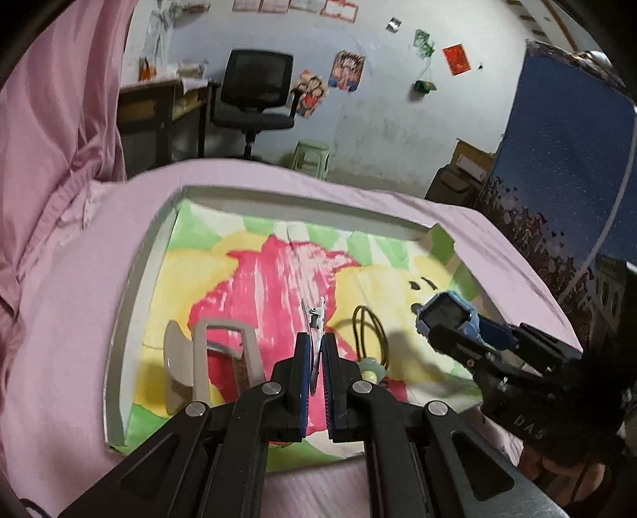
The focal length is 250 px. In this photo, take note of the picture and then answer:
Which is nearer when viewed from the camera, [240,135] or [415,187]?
[240,135]

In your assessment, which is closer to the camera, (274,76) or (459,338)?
(459,338)

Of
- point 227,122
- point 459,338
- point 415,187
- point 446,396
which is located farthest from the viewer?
point 415,187

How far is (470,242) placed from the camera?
426 millimetres

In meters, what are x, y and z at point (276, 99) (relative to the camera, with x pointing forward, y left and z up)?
(1.346, 0.259, 1.221)

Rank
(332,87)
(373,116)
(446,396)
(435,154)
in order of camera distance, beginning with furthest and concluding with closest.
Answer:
(435,154)
(373,116)
(332,87)
(446,396)

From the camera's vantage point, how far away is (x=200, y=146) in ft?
4.972

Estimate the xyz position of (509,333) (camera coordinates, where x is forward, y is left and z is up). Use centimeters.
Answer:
(14.1, -14.8, -4.2)

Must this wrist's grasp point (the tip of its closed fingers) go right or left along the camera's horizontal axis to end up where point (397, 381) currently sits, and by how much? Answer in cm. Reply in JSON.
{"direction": "right", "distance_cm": 6.3}

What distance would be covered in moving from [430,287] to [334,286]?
134mm

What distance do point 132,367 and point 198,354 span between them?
4.9cm

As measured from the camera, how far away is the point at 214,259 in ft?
0.659

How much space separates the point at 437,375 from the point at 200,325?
18.3 centimetres

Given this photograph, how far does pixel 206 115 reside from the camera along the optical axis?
138.3 cm

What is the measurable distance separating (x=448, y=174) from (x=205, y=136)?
1.759 meters

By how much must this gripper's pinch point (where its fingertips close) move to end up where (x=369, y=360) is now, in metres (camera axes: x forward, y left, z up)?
(0.017, -0.035, -0.017)

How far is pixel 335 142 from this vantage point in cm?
188.1

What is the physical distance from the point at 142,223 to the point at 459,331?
1.012 ft

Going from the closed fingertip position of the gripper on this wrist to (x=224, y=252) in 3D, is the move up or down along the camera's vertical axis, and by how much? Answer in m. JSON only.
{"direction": "up", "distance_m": 0.058}

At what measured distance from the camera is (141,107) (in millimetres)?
496

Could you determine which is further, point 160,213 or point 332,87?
point 332,87

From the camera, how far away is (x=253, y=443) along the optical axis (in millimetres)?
51

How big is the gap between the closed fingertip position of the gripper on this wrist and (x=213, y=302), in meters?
0.086

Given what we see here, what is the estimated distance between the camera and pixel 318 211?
0.939 feet

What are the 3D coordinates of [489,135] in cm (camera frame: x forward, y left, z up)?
(205.5, -214.1, 174.6)

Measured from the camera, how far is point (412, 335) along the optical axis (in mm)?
206

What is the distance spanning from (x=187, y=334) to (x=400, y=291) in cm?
20.5
